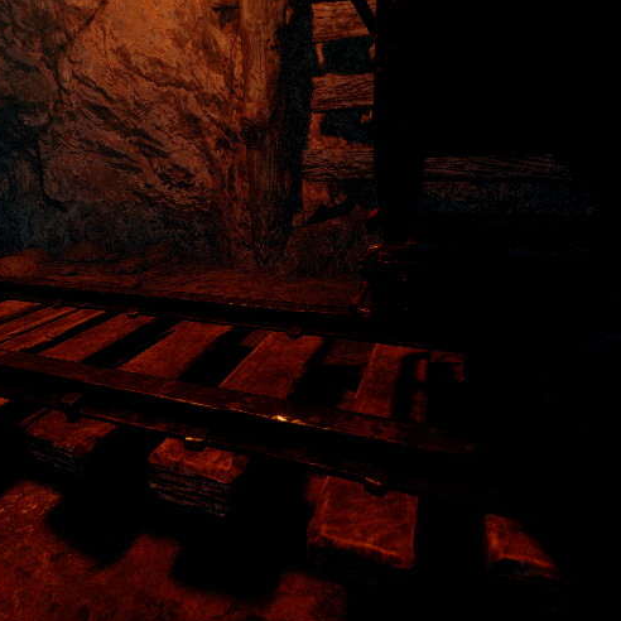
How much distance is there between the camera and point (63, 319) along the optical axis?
6.03 feet

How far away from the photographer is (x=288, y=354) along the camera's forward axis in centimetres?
150

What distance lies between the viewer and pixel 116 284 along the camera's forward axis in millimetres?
3173

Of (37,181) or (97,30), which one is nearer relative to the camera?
(97,30)

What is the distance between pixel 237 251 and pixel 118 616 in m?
2.79

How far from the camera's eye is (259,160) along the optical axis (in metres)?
2.99

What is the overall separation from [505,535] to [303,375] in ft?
2.40

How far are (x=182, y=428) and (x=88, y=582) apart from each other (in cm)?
43

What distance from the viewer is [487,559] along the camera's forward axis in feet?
2.67

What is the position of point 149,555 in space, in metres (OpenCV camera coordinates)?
(-0.43, 0.64, 1.09)

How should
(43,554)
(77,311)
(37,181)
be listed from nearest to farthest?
1. (43,554)
2. (77,311)
3. (37,181)

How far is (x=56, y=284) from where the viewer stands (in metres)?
2.07

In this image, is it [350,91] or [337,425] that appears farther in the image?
[350,91]

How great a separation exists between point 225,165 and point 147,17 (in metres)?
1.54

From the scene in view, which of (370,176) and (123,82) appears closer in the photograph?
(370,176)

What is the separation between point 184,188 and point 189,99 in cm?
87

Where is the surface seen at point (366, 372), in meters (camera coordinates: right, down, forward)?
(0.18, 0.20, 1.38)

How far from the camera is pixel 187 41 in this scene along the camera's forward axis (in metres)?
3.50

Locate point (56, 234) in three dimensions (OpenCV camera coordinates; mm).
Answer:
(-2920, -880, 4403)

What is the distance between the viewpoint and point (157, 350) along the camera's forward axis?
5.03 feet

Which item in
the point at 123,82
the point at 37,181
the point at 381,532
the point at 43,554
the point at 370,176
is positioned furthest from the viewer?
the point at 37,181

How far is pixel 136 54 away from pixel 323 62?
189 centimetres

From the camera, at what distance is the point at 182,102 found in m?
3.77
